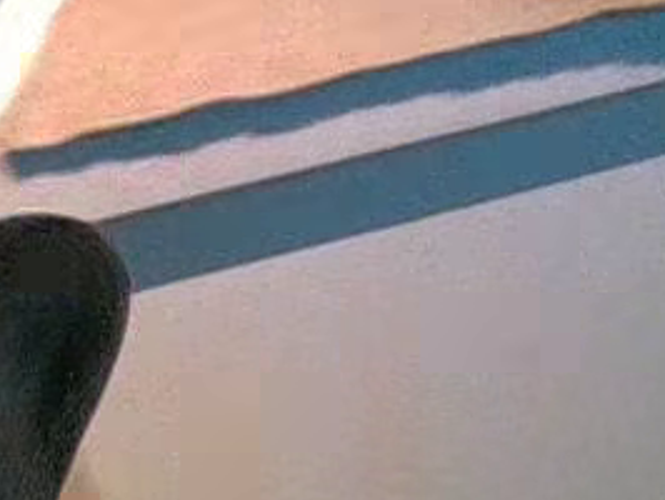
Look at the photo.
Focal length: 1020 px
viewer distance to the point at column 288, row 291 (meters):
0.394
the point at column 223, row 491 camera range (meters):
0.444
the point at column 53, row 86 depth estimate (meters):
0.402
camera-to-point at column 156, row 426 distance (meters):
0.421
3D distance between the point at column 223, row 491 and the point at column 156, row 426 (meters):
0.046
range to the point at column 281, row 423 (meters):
0.428
